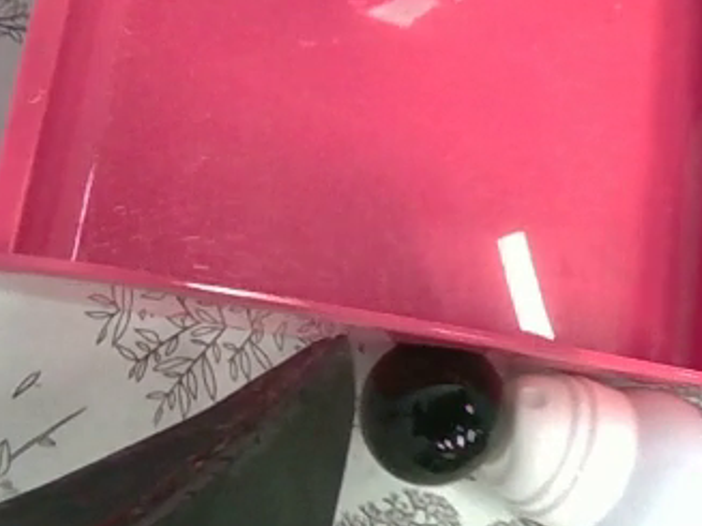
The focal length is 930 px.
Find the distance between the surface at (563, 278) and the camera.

9.1 in

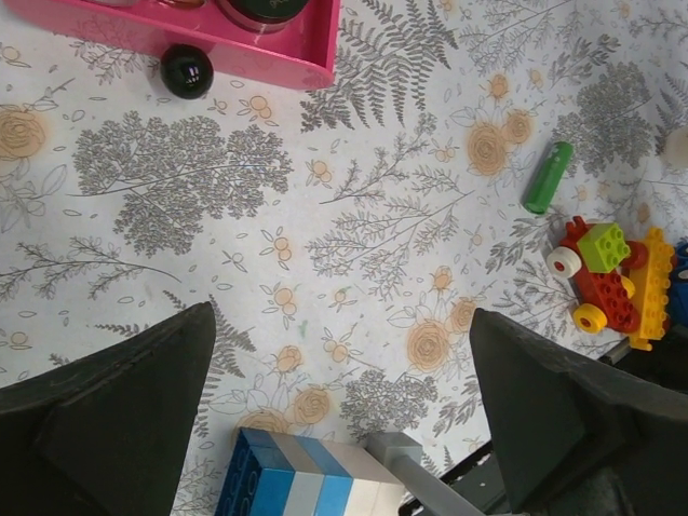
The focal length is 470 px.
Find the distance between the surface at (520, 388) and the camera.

4.3 in

